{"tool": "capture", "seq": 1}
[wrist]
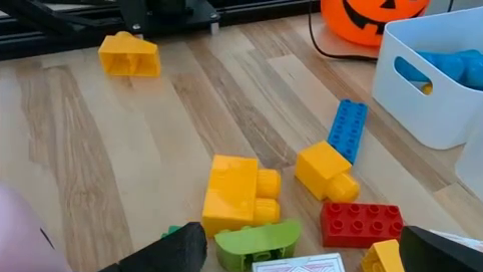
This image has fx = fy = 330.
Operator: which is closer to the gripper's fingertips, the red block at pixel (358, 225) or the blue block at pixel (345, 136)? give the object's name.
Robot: red block
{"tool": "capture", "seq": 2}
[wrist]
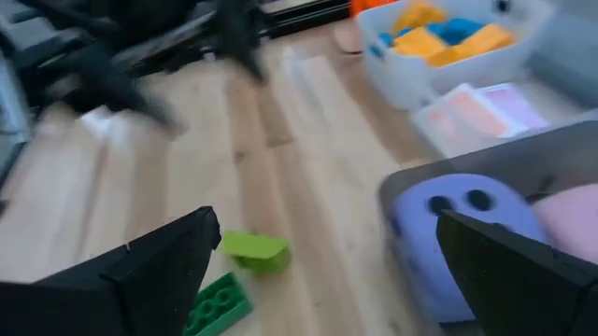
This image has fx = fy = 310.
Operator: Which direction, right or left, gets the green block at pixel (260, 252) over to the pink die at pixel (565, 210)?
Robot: right
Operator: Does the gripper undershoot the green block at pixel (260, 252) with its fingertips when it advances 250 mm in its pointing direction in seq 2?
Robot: No
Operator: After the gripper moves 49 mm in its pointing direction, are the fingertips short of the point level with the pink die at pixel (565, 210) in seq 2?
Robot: Yes
